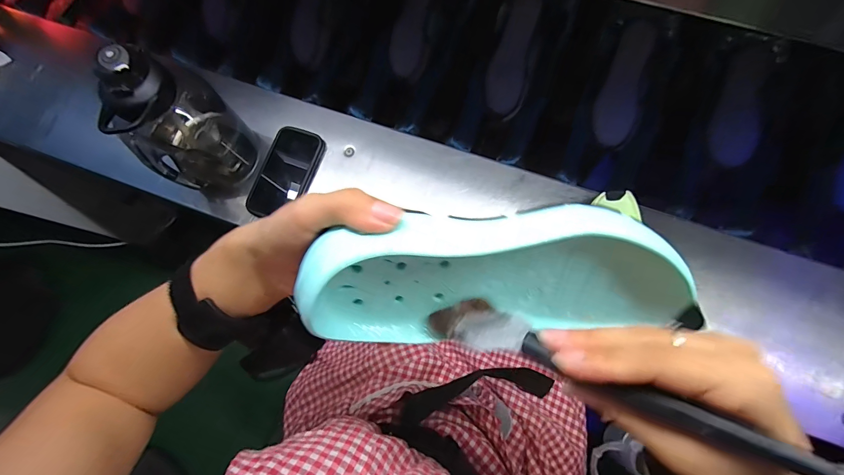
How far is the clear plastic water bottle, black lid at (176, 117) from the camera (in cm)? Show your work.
Endpoints: (95, 56), (251, 173)
Actual size ≈ 26.1 cm
Size in the image = √((251 − 95)² + (173 − 56)²) = 195 px
Focal length ≈ 360 px
Depth = focal length × actual size ÷ size in the image = 360 × 26.1 ÷ 195 = 48.2 cm
